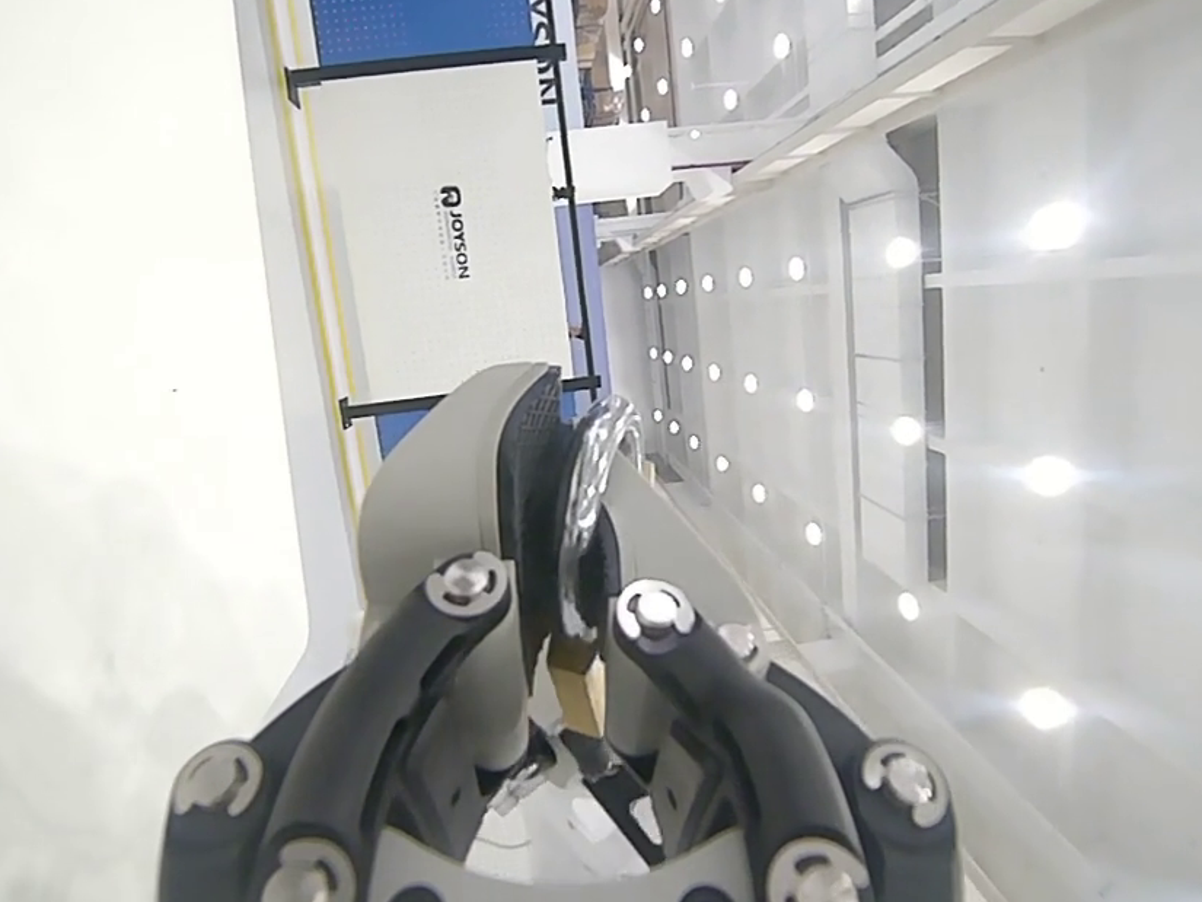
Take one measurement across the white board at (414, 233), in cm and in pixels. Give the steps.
Actual size: about 91.8 cm
Endpoints: (338, 244), (554, 215)
Apparent size = sqrt((554 - 338)^2 + (244 - 215)^2) = 218 px
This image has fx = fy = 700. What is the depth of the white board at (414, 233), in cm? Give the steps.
Distance from the camera = focal length * actual size / apparent size = 700 * 91.8 / 218 = 294.8 cm
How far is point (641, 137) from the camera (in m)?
8.174
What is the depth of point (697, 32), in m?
9.232
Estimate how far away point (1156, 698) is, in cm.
531.7
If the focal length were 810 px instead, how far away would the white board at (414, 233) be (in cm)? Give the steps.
Distance from the camera = focal length * actual size / apparent size = 810 * 91.8 / 218 = 341.1 cm
